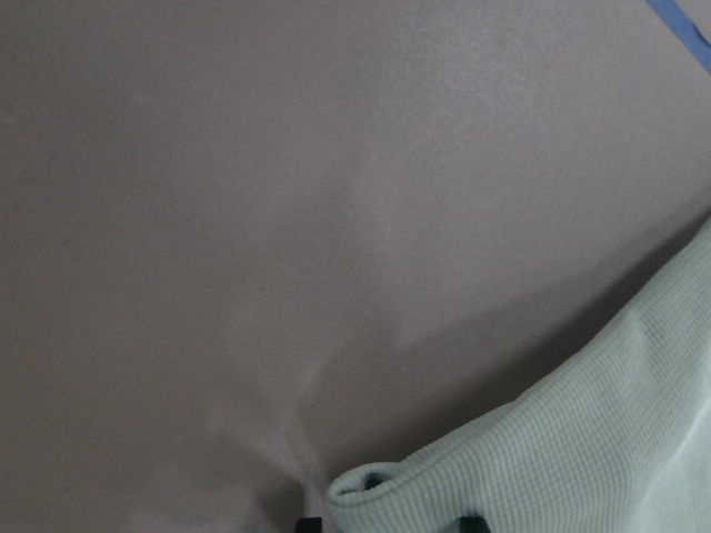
| foreground pick, pixel (213, 321) vs pixel (448, 113) | pixel (213, 321) |
| distance between pixel (213, 321) and pixel (108, 69) | 68 mm |
| point-to-point distance pixel (514, 451)–pixel (448, 113) | 102 mm |
| measured depth of pixel (514, 451) | 144 mm |
| pixel (241, 491) depth from viewpoint | 147 mm |
| pixel (108, 69) z-depth | 124 mm |
